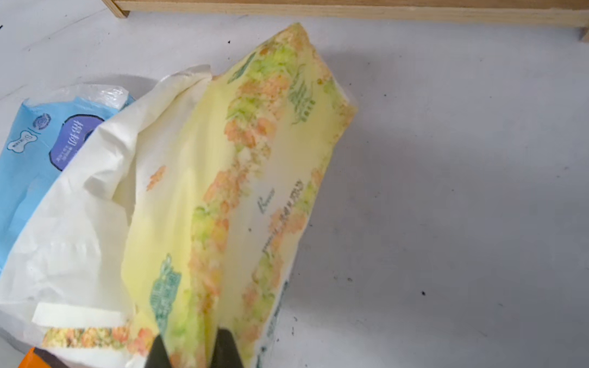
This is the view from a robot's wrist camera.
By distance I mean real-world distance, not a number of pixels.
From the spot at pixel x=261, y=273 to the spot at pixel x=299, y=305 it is 11.0 cm.
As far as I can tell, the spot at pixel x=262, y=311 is 10.1 cm from the camera.
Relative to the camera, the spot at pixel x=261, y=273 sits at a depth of 10.1 cm.
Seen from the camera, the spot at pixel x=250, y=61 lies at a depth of 12.4 cm.
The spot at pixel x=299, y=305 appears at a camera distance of 20.5 cm.
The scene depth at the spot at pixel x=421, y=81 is 22.8 cm.
